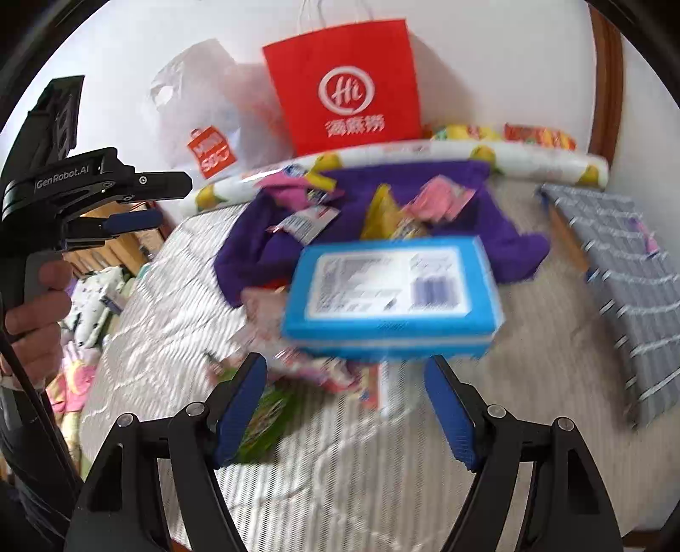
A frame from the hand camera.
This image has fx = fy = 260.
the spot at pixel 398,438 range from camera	7 inches
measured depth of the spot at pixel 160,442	2 inches
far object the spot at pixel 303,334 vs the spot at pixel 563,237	the spot at pixel 563,237
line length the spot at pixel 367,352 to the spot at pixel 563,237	12 inches
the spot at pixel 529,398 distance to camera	6 inches
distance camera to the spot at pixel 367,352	8 inches
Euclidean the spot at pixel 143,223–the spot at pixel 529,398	14 inches
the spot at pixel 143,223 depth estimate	7 inches
